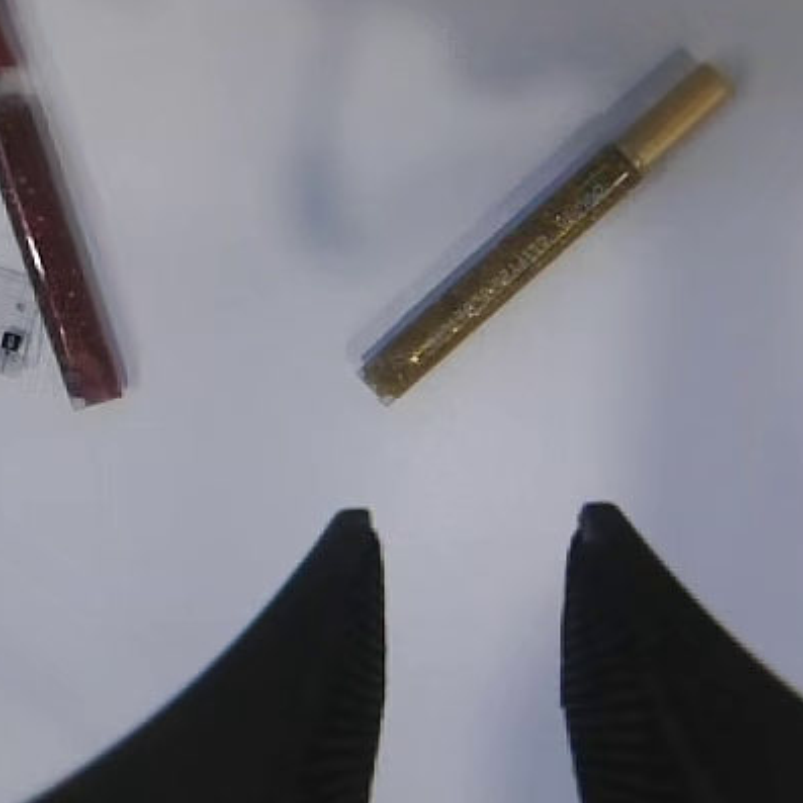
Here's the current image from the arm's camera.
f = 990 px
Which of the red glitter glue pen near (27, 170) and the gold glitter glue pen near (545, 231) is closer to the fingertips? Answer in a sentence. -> Of the gold glitter glue pen near (545, 231) and the red glitter glue pen near (27, 170), the one with less distance to the fingertips is the gold glitter glue pen.
